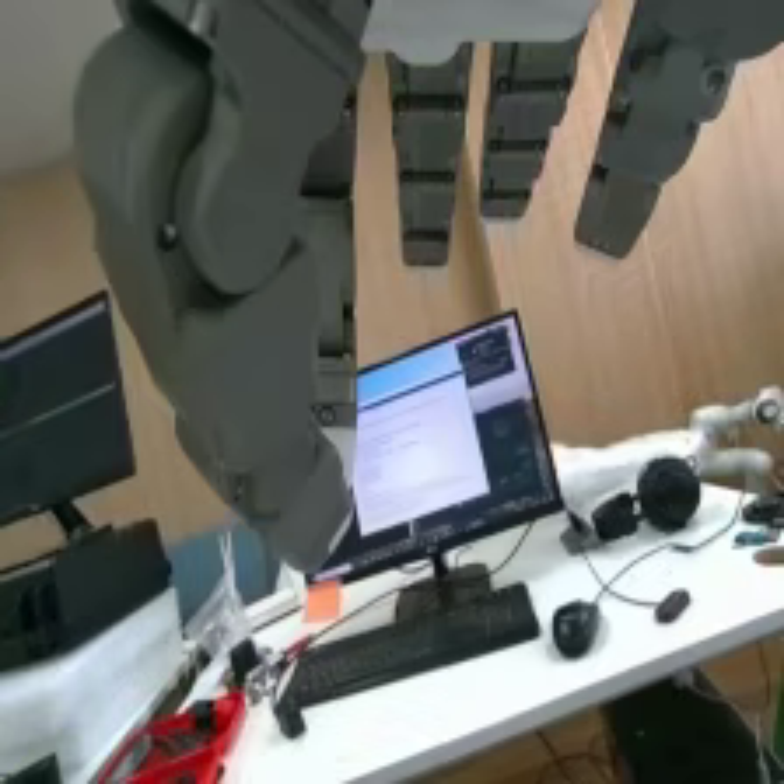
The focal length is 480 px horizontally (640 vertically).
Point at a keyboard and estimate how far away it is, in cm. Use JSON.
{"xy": [498, 617], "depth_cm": 79.7}
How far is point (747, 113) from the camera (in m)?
2.75
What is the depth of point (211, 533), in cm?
243.0
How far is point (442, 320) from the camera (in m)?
2.73
